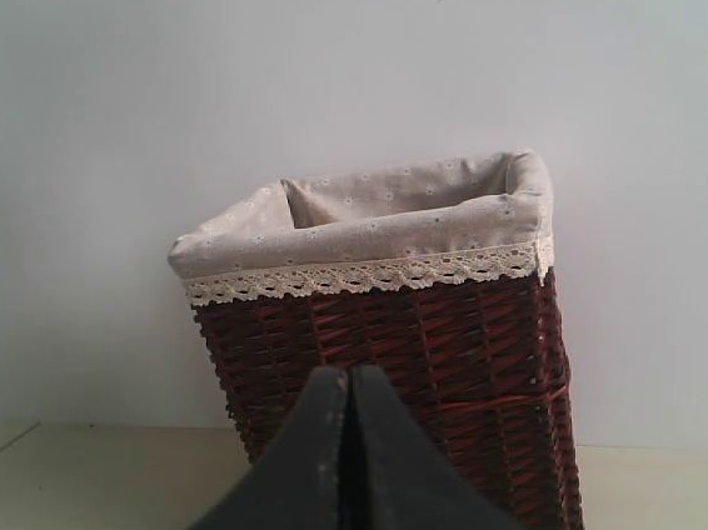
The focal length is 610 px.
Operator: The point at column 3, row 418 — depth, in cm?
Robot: 104.6 cm.
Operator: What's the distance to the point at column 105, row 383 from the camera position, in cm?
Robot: 93.8 cm.
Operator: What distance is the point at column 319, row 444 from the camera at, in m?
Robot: 0.088 m.
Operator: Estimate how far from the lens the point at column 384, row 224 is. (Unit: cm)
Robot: 45.0 cm.
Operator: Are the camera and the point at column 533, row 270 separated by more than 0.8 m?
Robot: No.
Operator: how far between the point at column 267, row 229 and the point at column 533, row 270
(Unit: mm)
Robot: 285 mm.
